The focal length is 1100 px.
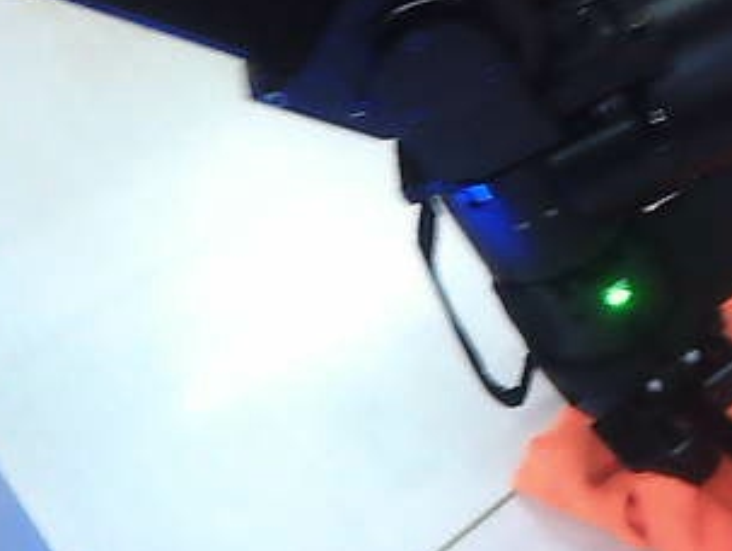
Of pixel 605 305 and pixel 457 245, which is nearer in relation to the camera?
pixel 605 305

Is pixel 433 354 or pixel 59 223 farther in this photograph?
pixel 59 223

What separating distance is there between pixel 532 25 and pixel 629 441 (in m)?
0.161

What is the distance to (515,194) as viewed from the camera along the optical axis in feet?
1.052

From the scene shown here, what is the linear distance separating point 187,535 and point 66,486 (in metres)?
0.062

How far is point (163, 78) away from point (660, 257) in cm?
38.3

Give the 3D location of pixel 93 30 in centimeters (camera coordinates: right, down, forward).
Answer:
(-16.6, -14.9, 68.2)

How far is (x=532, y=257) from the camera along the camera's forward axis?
336 mm

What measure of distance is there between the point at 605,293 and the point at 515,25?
10.2 centimetres

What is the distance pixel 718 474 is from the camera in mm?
407

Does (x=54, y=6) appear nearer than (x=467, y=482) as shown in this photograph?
No

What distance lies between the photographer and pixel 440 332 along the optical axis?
0.521 m

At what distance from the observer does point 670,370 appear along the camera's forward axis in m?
0.362

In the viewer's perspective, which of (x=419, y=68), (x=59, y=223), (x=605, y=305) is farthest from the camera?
(x=59, y=223)

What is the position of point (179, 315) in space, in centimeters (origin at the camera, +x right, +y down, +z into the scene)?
(-9.1, 2.0, 54.3)

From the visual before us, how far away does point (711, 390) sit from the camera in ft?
1.200

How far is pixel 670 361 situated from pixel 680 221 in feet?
0.153

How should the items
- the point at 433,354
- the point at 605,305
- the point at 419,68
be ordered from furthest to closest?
the point at 433,354, the point at 605,305, the point at 419,68

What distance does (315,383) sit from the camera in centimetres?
51.1

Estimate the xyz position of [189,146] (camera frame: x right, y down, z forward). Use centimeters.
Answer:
(-9.7, -7.1, 61.3)

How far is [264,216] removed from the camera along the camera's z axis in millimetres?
576

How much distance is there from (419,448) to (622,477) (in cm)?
9.5

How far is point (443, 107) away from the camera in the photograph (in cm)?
29.1
